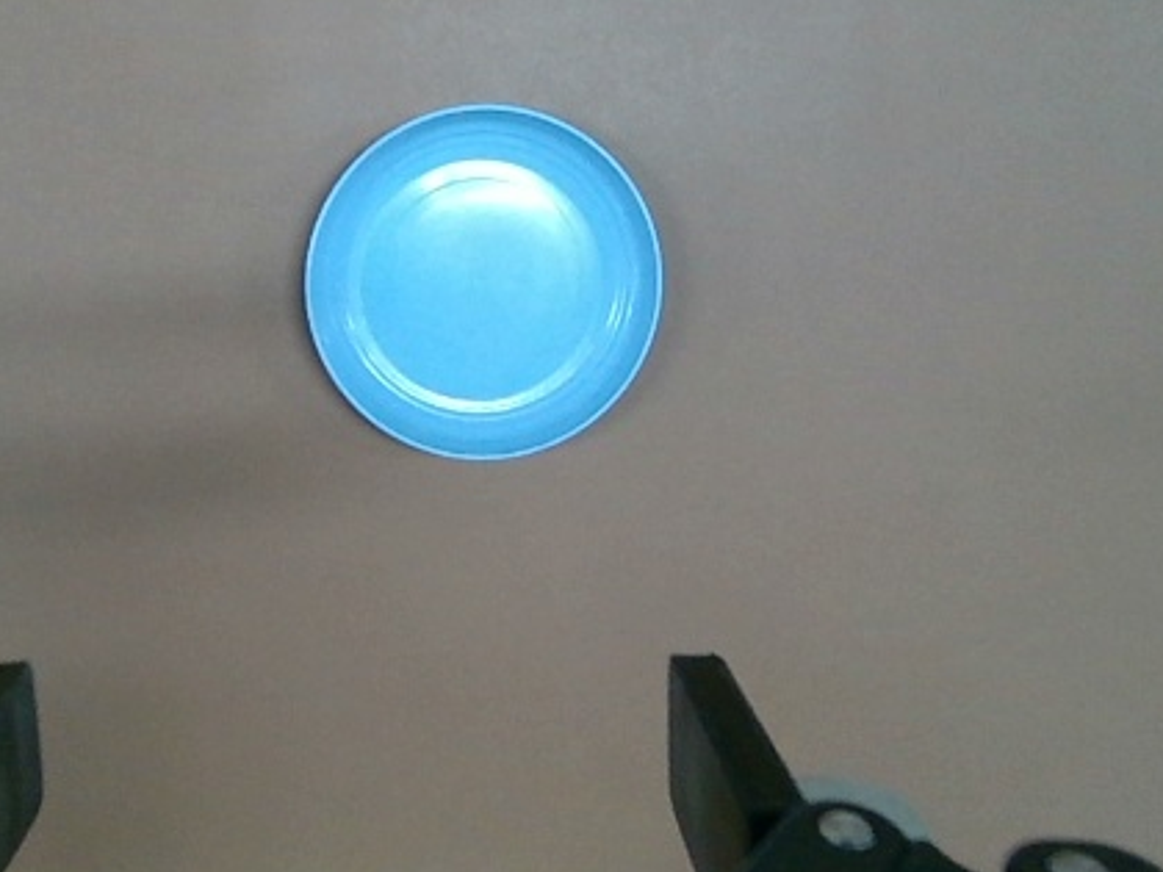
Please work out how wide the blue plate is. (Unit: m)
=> 0.197 meters
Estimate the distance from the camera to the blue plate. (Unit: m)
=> 0.609 meters
